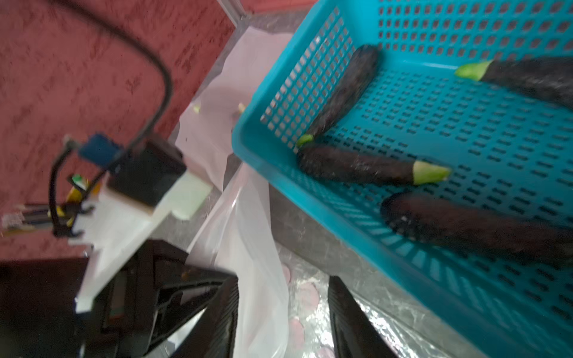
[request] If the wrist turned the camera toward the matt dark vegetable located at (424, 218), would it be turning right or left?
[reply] Right
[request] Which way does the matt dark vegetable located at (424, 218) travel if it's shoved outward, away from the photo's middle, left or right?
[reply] Right
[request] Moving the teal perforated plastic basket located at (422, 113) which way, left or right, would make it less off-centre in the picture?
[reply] Left
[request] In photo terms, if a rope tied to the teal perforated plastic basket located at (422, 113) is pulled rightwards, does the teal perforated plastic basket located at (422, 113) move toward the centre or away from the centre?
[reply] Away from the centre
